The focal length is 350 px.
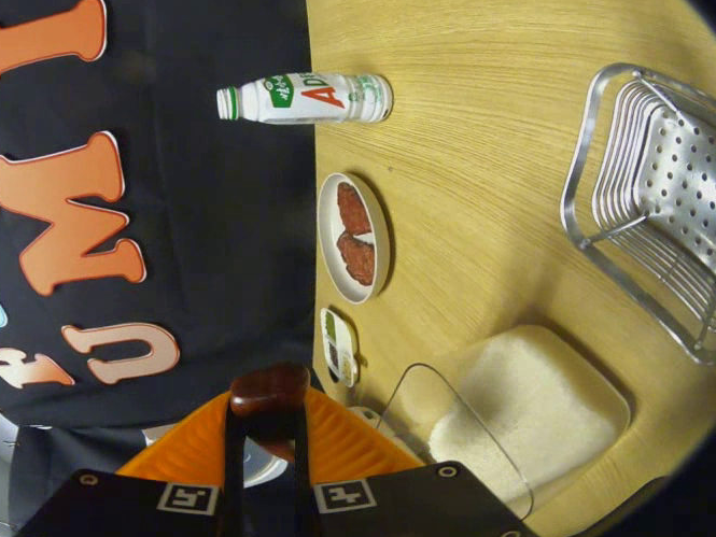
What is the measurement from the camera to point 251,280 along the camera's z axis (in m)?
0.837

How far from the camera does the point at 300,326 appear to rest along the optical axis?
1030mm

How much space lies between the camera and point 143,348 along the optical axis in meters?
0.814

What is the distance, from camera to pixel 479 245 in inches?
12.36

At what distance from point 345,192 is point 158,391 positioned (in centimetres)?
95.3

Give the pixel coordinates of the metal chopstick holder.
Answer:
(679, 203)

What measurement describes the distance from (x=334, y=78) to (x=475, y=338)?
0.346m

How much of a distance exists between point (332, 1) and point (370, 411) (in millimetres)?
743

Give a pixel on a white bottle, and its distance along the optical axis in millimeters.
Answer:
(308, 98), 315 millimeters

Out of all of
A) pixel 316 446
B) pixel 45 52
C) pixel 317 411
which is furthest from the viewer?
pixel 45 52

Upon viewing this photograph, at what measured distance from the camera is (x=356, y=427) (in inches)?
4.40

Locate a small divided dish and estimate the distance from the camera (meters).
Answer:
(338, 345), 0.708 meters

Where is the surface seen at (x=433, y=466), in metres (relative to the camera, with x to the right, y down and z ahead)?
(0.026, 0.062, 0.081)

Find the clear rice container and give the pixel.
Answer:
(529,403)

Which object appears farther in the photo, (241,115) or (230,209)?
(230,209)

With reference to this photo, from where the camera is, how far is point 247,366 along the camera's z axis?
1.046 meters

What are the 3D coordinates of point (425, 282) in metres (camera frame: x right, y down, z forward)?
(0.083, 0.020, 0.412)

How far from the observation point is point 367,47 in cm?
36.1

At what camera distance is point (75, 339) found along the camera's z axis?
69.0cm

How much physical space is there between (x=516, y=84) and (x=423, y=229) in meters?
0.216

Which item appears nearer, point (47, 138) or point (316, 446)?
point (316, 446)
